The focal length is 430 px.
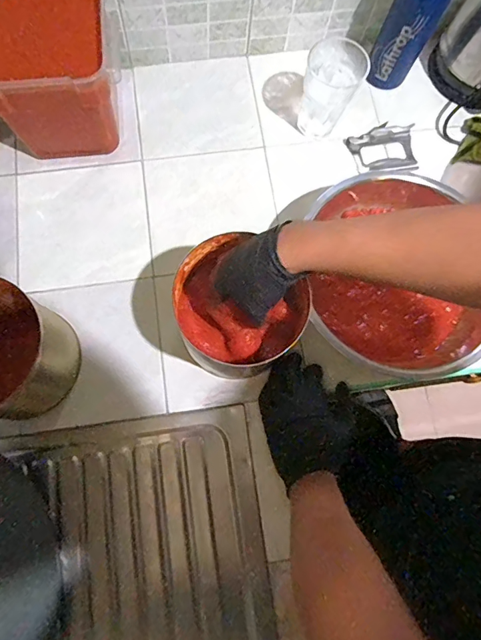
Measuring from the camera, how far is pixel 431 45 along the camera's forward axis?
757 mm

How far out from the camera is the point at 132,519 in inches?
23.25

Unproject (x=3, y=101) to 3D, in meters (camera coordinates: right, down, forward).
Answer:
(-0.299, -0.275, 0.518)

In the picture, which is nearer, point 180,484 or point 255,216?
point 180,484

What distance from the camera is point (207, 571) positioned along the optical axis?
57.9 centimetres

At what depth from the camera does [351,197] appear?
0.67 meters

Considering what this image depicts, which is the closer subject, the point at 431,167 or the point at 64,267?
the point at 64,267

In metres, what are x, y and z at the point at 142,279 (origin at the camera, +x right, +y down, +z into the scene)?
(-0.146, -0.061, 0.638)

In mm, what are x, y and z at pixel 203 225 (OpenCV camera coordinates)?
(-59, -149, 666)

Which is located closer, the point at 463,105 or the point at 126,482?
the point at 126,482

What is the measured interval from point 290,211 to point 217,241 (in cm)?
22.3

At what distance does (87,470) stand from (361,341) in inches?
16.28

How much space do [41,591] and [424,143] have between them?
85.9 centimetres

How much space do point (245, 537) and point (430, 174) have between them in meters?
0.62

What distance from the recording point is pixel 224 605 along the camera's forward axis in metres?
0.57

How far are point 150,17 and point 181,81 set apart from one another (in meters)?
0.11

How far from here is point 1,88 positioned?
1.614 ft

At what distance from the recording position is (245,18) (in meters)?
0.66

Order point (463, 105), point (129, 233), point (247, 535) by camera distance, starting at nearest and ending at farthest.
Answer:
point (247, 535), point (129, 233), point (463, 105)

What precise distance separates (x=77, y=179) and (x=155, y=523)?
0.52m

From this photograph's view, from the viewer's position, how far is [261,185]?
0.69 meters

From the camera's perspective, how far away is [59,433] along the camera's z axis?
58.5cm

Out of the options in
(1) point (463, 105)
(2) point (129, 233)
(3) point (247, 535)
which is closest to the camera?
(3) point (247, 535)
